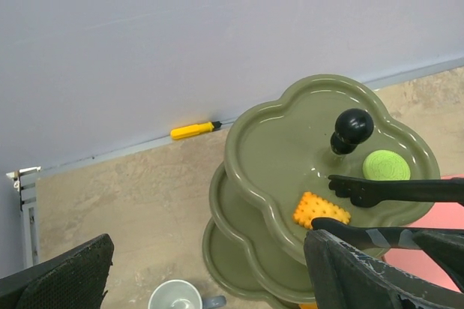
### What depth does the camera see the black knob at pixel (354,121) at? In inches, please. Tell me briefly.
Looking through the camera, the black knob at pixel (354,121) is about 9.9 inches away.

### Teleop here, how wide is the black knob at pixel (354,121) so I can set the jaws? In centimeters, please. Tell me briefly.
In reality, the black knob at pixel (354,121) is 2.7 centimeters wide.

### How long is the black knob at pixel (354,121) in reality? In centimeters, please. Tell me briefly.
The longest measurement of the black knob at pixel (354,121) is around 4.2 centimeters.

